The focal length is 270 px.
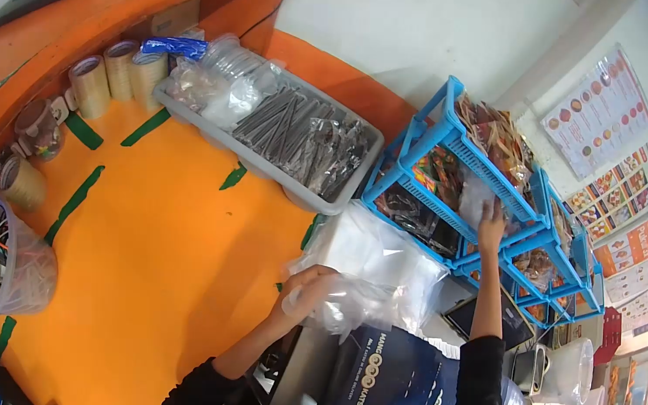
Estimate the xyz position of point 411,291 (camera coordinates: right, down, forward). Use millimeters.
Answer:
(186, 185, 525)

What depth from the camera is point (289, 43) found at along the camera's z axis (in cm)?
63.2

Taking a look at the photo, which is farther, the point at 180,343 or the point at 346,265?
the point at 346,265

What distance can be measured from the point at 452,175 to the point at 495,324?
0.343 m

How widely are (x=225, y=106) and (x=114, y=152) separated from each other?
0.278 meters

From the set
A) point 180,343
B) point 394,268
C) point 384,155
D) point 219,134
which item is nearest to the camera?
point 180,343

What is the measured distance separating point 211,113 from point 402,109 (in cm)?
46.7

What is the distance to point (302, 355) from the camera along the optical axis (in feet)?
1.385

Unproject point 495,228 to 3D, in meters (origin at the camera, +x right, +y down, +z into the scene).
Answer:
(0.311, 0.039, 0.411)

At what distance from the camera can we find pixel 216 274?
0.432m

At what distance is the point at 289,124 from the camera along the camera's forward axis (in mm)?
545

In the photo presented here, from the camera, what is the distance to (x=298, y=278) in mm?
346

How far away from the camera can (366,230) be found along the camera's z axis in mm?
532

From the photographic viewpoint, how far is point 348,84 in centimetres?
65.8

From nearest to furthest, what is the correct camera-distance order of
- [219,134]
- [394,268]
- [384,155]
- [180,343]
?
[180,343] → [219,134] → [394,268] → [384,155]

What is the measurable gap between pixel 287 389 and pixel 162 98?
2.127ft

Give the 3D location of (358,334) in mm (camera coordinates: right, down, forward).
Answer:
(56, 201, 376)

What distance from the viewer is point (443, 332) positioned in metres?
0.550

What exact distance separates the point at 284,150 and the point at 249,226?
0.543 ft

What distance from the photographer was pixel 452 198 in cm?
53.4

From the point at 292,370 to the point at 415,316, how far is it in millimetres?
276

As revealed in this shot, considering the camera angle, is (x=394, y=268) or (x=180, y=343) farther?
(x=394, y=268)
